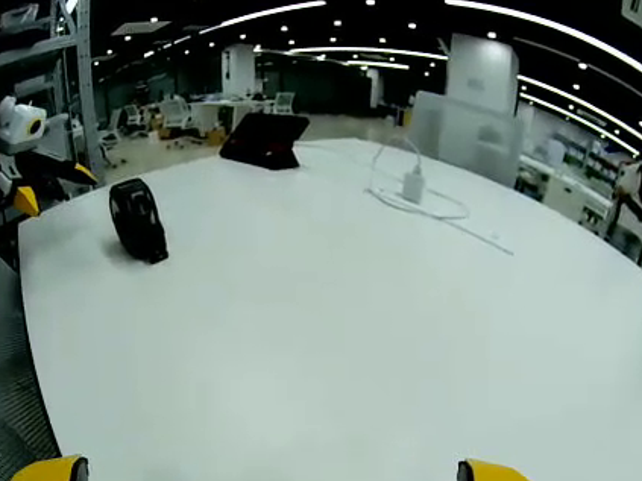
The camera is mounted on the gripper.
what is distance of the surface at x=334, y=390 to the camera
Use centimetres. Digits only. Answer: 20.2
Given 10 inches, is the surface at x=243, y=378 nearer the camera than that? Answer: yep
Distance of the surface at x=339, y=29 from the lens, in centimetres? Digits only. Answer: 468.3
